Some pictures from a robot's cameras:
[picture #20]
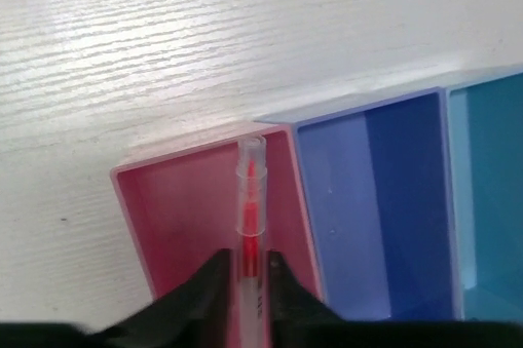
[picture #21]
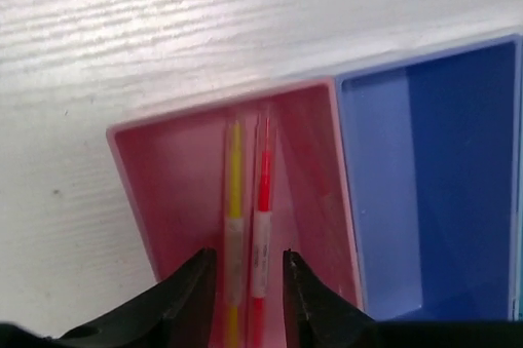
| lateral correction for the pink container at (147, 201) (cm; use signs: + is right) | -5 |
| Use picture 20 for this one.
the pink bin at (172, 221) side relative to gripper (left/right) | left |
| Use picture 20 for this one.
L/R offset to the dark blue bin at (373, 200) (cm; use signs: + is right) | 8 |
